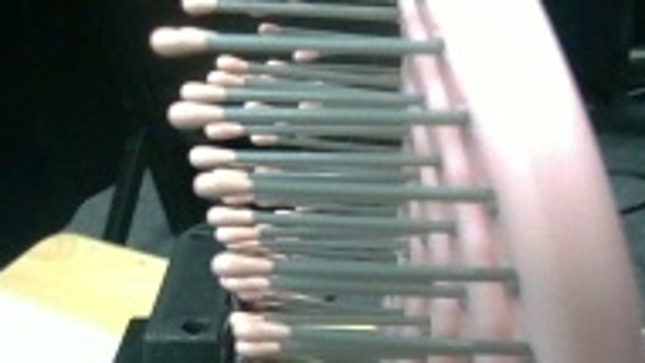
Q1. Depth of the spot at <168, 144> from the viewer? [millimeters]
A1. 1487 millimeters

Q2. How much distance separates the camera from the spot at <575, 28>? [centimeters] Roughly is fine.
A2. 160 centimeters

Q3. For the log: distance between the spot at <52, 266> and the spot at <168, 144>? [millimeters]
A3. 933 millimeters

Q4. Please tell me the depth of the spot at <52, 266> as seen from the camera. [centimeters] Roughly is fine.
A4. 57 centimeters

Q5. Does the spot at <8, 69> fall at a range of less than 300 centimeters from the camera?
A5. yes

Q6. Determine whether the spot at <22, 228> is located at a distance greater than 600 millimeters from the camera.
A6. yes

